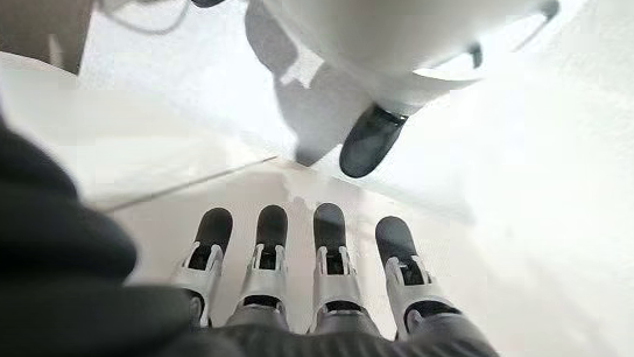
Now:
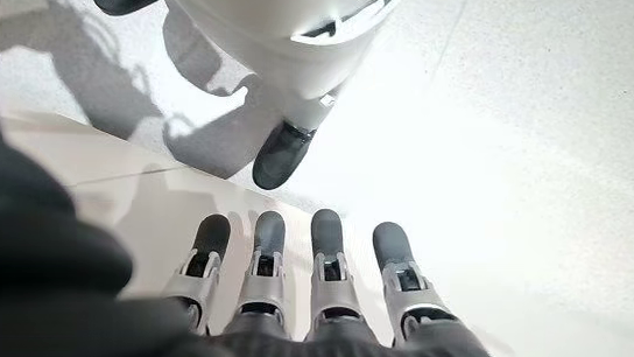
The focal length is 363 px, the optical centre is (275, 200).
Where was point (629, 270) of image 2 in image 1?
out of view
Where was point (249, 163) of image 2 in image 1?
[336, 149]
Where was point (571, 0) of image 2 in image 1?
out of view
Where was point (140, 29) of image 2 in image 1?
[227, 18]
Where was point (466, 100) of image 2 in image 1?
[596, 69]
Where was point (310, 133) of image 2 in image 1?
[404, 116]
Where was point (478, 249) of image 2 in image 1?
[603, 242]
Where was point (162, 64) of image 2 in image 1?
[248, 52]
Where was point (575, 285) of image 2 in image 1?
out of view
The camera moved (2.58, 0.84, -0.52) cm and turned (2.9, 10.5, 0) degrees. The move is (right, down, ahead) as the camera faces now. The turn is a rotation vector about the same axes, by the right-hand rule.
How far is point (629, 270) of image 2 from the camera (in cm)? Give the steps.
Match in image 1: out of view, so can't triangulate
Depth ≈ 59.0 cm
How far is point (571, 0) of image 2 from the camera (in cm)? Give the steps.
Match in image 1: out of view, so can't triangulate
Depth ≈ 54.7 cm
